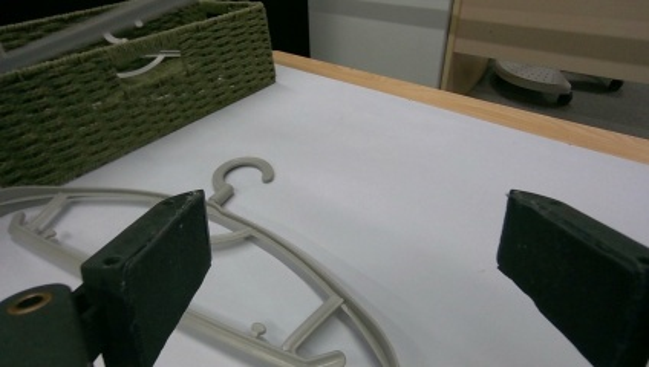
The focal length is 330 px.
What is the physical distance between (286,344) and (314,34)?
173.7 cm

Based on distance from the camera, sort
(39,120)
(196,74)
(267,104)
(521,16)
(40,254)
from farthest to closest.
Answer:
(521,16)
(267,104)
(196,74)
(39,120)
(40,254)

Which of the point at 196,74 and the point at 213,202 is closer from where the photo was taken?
the point at 213,202

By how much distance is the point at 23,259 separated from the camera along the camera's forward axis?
0.952 feet

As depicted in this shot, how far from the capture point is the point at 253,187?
0.347 m

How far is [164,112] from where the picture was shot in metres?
0.427

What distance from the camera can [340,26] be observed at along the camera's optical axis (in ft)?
5.272

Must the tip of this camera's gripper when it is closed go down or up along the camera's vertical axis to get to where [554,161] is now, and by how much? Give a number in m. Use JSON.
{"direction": "up", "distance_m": 0.029}

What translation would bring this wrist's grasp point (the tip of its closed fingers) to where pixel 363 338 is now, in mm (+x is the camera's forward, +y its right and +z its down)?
(105, 17, 96)

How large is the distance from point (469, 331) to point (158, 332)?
0.208 meters

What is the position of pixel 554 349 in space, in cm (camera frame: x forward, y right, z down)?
(20.4, 14.3, 10.3)

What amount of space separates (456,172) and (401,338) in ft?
0.628

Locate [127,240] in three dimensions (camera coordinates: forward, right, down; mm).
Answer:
(66, -39, 12)

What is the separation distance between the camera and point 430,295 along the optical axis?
238 mm

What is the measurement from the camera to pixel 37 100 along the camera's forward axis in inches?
13.05

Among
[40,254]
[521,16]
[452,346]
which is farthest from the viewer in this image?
[521,16]

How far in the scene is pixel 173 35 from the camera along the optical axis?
1.331ft

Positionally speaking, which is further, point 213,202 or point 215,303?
point 213,202

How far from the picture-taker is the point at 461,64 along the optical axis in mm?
1518

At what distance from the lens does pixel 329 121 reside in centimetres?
44.1

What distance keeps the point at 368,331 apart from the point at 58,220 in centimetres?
31.8

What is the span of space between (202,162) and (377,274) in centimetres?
24.4

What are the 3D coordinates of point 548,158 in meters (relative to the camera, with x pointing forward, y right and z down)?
(0.351, 0.239, -0.026)

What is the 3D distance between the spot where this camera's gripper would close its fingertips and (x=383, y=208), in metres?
0.204

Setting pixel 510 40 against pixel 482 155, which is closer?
pixel 482 155

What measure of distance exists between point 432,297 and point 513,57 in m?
1.335

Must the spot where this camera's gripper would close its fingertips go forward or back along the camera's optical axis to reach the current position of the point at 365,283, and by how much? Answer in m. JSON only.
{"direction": "forward", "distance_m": 0.138}
